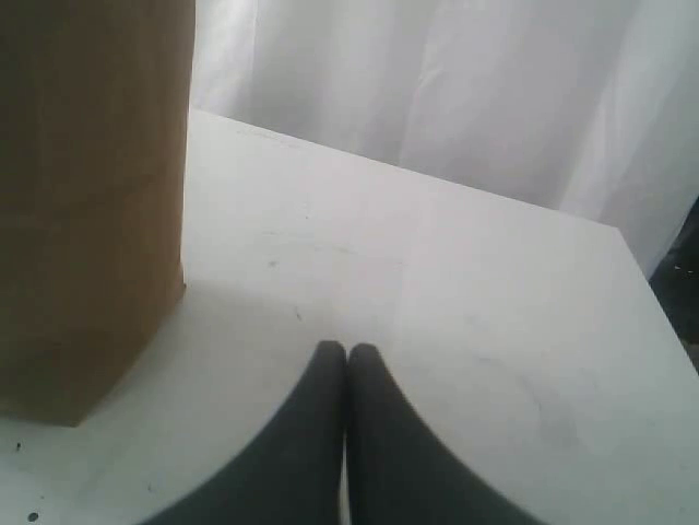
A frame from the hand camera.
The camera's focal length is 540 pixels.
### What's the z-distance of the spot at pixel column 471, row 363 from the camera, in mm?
402

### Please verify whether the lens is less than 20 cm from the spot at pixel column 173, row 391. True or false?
False.

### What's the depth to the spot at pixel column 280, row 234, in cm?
51.2

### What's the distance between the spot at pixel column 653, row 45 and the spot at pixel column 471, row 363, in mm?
481

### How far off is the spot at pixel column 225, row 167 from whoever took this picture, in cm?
62.1

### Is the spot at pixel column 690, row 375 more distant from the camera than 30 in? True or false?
False.

